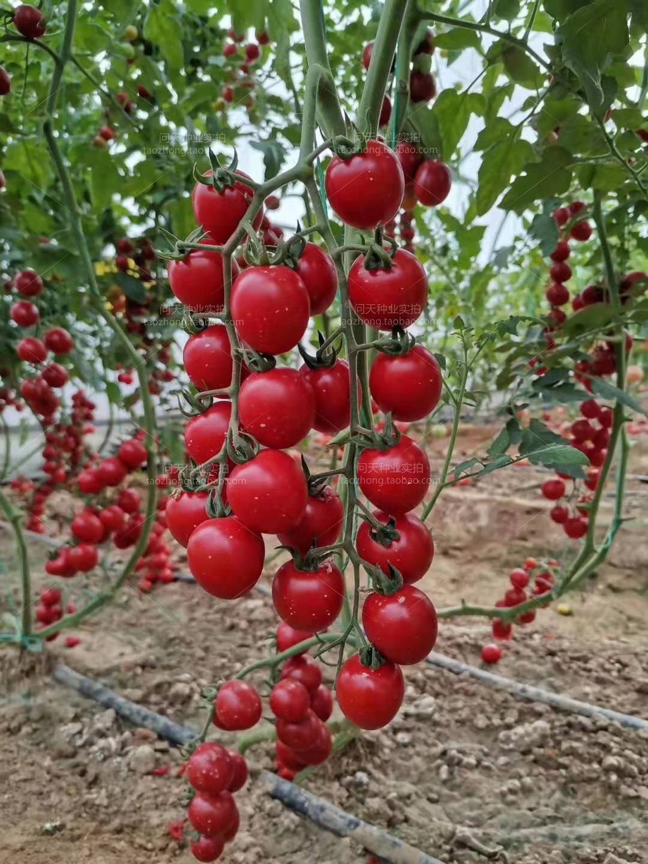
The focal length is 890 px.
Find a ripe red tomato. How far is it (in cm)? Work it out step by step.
Pixel: (270, 308)
Edge pixels: (263, 267), (277, 353)
Apparent size = √((277 − 263)² + (353 − 267)²) = 87 px
True size ≈ 3.2 cm
Distance from the camera = focal length × true size / apparent size = 890 × 3.2 / 87 = 32.7 cm
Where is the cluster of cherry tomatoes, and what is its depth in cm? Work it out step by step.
Pixel: (516, 595)
Edge pixels: (484, 662), (552, 558)
Apparent size = √((552 − 484)² + (662 − 558)²) = 124 px
True size ≈ 11.3 cm
Distance from the camera = focal length × true size / apparent size = 890 × 11.3 / 124 = 81.1 cm
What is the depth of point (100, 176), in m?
0.622
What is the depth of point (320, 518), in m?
0.359
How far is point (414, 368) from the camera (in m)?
0.343
